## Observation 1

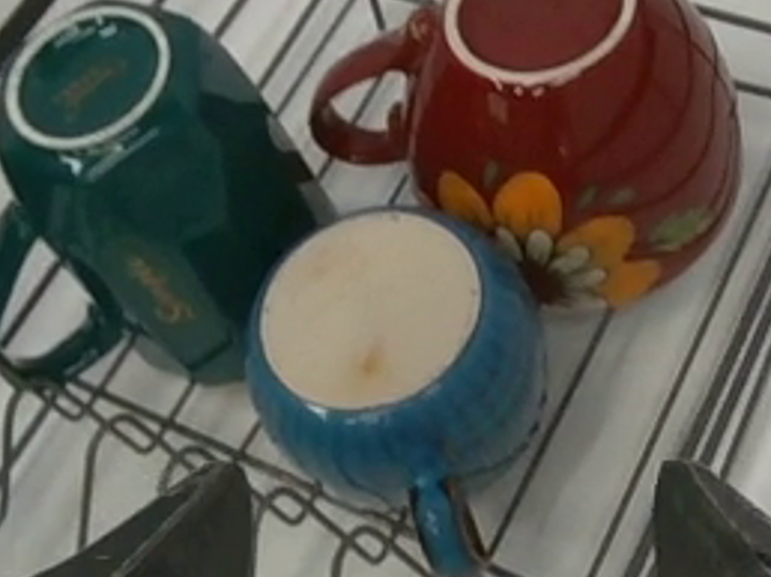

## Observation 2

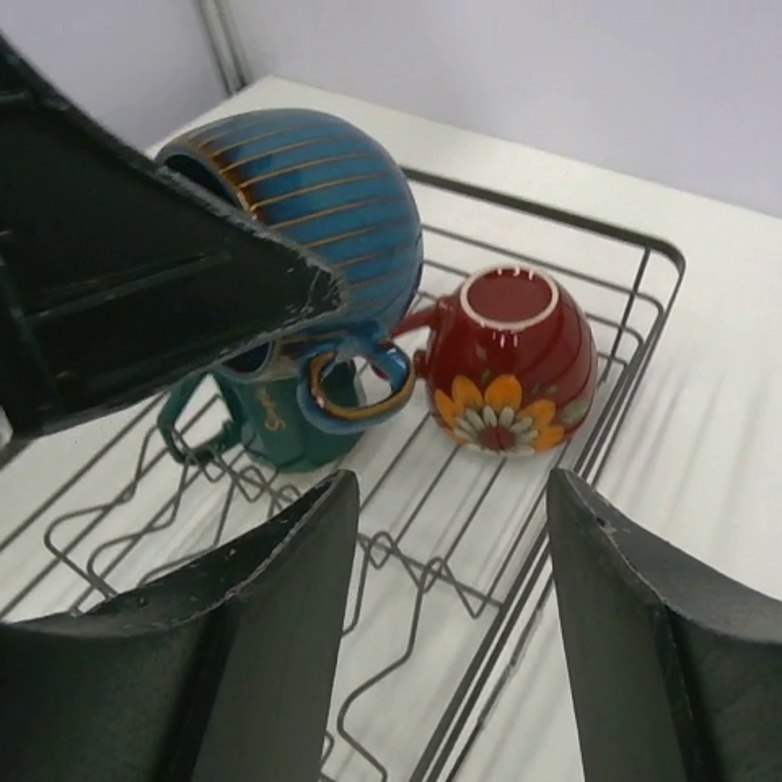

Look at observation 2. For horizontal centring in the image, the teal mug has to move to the right.
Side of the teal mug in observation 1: left.
